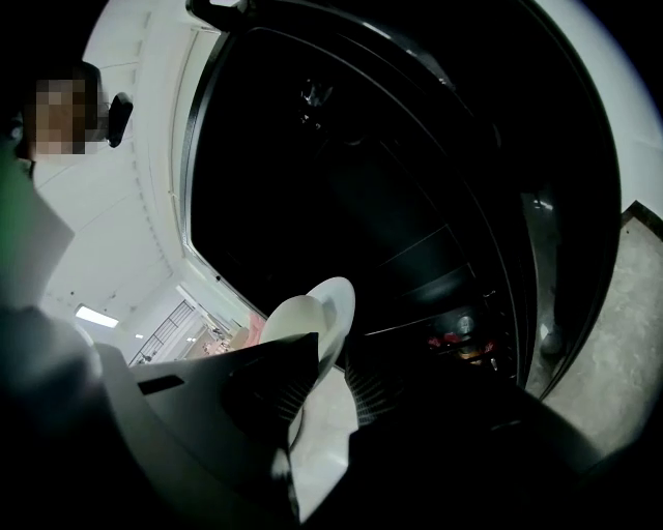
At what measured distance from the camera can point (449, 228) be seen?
0.315m

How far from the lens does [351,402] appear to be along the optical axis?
755 millimetres

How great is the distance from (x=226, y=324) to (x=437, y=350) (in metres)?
4.047

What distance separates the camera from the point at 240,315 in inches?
103.45

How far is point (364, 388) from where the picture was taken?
0.252ft

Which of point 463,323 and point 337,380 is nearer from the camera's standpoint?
point 463,323

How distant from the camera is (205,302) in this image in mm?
2904

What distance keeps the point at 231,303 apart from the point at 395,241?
302.0 cm

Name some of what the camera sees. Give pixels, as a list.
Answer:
- plate (332,299)

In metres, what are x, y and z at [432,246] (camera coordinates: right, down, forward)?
(0.260, -0.030, 0.354)

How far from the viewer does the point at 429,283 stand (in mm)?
412

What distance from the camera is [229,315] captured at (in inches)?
110.20

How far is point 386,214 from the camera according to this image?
353mm

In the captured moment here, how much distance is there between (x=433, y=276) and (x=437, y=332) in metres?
0.213

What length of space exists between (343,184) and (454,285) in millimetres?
422

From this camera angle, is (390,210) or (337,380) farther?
(337,380)

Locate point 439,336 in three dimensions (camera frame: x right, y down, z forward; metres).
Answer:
(0.362, 0.258, 0.423)
